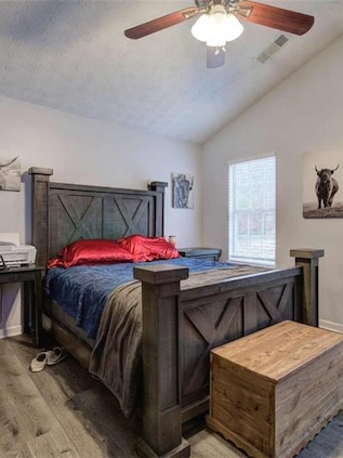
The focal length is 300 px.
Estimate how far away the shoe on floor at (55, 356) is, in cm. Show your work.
Endpoints: (46, 364), (66, 351)
True size ≈ 21.1 cm
Size in pixels = √((66 - 46)² + (364 - 351)²) = 24 px
Depth = focal length · true size / size in pixels = 300 · 21.1 / 24 = 263.8 cm
